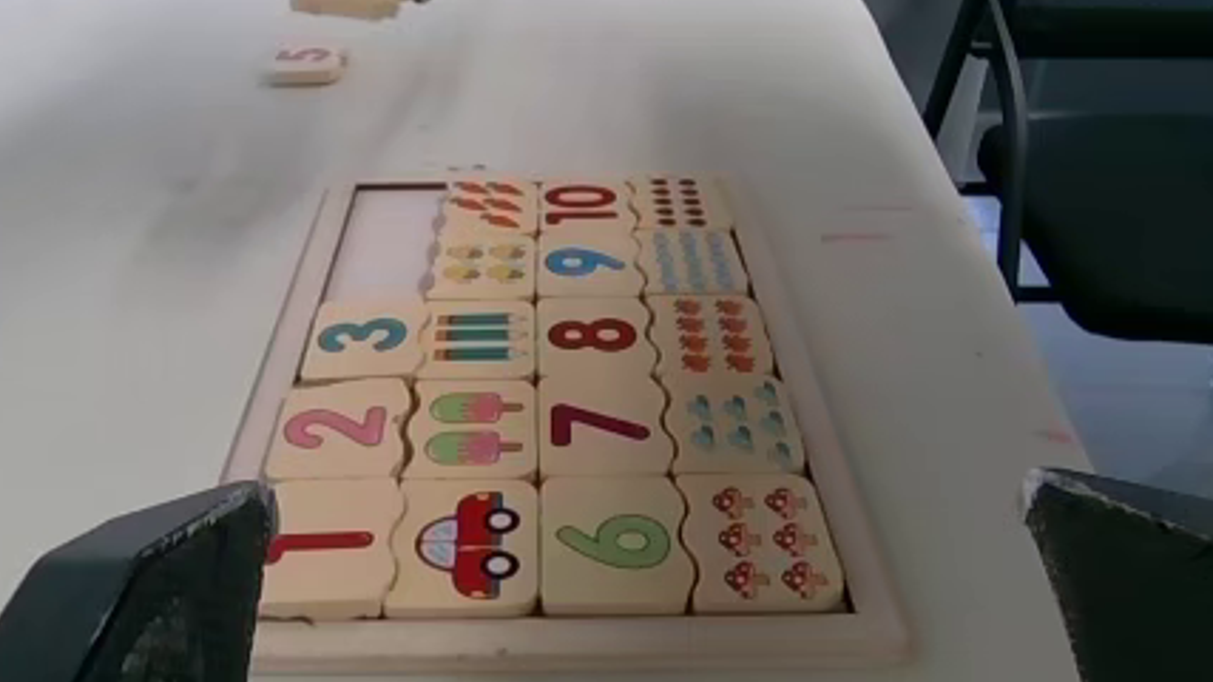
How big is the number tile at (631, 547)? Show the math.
Real span ~ 2.7 cm
Endpoints: (544, 547), (683, 547)
Apparent span = 683 - 544 = 139 px
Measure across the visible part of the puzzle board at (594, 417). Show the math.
Real span ~ 13.0 cm
Endpoints: (242, 422), (827, 415)
Apparent span = sqrt((827 - 242)**2 + (422 - 415)**2) = 585 px
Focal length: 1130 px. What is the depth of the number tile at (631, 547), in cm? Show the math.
Depth = focal length * real span / apparent span = 1130 * 2.7 / 139 = 21.9 cm
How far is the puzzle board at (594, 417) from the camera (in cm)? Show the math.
Depth = focal length * real span / apparent span = 1130 * 13.0 / 585 = 25.1 cm
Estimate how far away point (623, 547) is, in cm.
21.4
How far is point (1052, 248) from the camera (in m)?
1.00
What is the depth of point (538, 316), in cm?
28.1
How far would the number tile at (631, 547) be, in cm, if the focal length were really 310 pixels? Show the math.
Depth = focal length * real span / apparent span = 310 * 2.7 / 139 = 6.0 cm
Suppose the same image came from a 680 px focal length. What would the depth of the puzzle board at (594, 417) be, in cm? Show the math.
Depth = focal length * real span / apparent span = 680 * 13.0 / 585 = 15.1 cm
